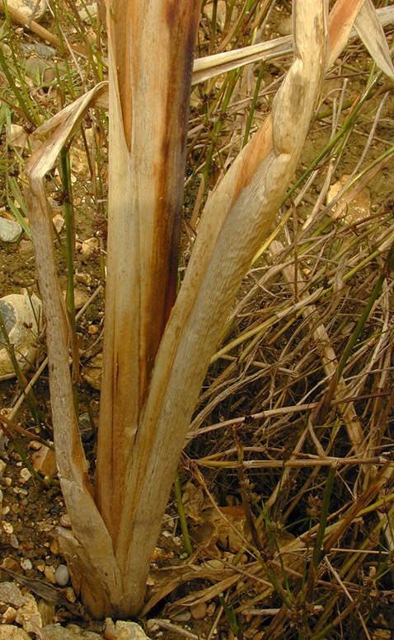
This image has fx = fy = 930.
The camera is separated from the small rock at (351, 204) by fifty-seven centimetres.
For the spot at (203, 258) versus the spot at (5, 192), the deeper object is the spot at (5, 192).
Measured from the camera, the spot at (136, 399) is thirty-six centimetres away.
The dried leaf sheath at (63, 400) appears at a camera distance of thirty-five centimetres.
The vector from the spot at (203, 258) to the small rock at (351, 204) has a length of twenty-seven centimetres.
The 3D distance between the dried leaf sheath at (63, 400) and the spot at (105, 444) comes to three centimetres.
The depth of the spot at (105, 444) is thirty-seven centimetres.
